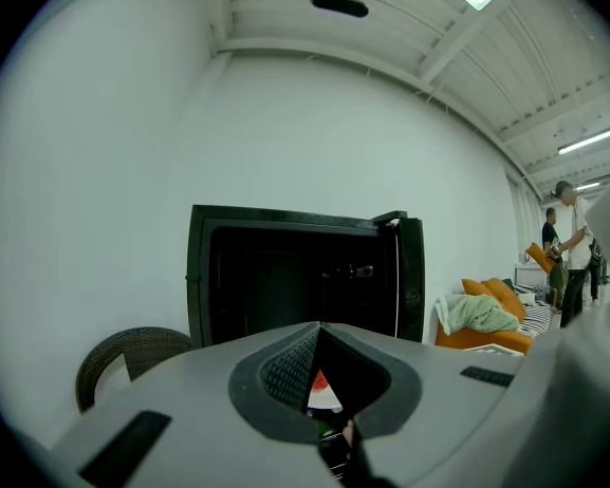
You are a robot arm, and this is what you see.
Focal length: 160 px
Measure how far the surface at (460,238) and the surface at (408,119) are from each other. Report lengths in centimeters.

115.1cm

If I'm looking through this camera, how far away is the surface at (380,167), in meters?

0.937m

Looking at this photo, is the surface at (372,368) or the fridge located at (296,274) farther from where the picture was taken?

The fridge located at (296,274)

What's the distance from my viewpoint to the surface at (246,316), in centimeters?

50.9cm

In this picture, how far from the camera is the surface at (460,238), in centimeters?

100.9cm

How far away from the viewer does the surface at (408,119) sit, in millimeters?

1040mm

